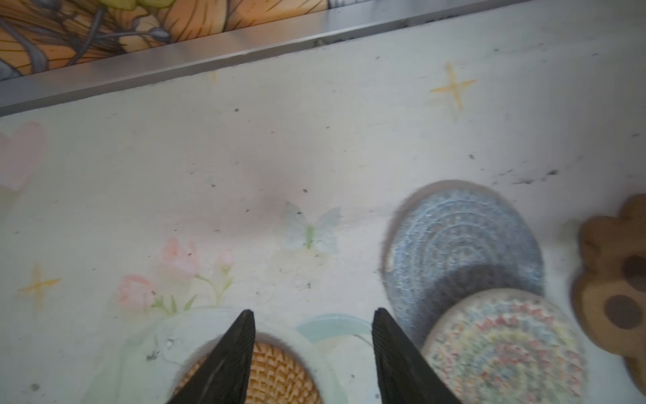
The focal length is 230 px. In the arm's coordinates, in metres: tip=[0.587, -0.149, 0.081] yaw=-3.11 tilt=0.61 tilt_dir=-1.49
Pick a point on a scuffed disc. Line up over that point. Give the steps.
Scuffed disc: at (465, 247)
Going straight down, the gripper lands at: (316, 287)
Gap right in the picture ≈ 0.102 m
Gap up in the picture ≈ 0.025 m
Picture right, in the arm's axes = (cos(yaw), sin(yaw)) = (cos(-3.11), sin(-3.11)) = (-1.000, -0.032)
Picture up, in the arm's axes = (-sin(yaw), cos(yaw)) = (0.032, -1.000)
Move = gap right × picture right + gap up × picture up = 0.102 × (-1.000, -0.032) + 0.025 × (0.032, -1.000) = (-0.101, -0.028) m
Goal = tip + move = (0.587, -0.149) + (-0.101, -0.028) = (0.486, -0.177) m
Distance to move = √((-0.101)² + (-0.028)²) = 0.105 m
Lined up before the move (within 0.02 m)? 0.105 ≥ 0.02, so no
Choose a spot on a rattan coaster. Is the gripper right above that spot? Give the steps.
Rattan coaster: at (281, 383)
Going straight down, the gripper lands at: (316, 287)
Gap right in the picture ≈ -0.023 m
Gap up in the picture ≈ -0.053 m
Picture right, in the arm's axes = (cos(yaw), sin(yaw)) = (cos(-3.11), sin(-3.11)) = (-1.000, -0.032)
Picture up, in the arm's axes = (-sin(yaw), cos(yaw)) = (0.032, -1.000)
Move = gap right × picture right + gap up × picture up = -0.023 × (-1.000, -0.032) + (-0.053) × (0.032, -1.000) = (0.021, 0.054) m
Goal = tip + move = (0.587, -0.149) + (0.021, 0.054) = (0.608, -0.095) m
Distance to move = √(0.021² + 0.054²) = 0.058 m
Lined up (within 0.02 m)? 0.058 ≥ 0.02, so no
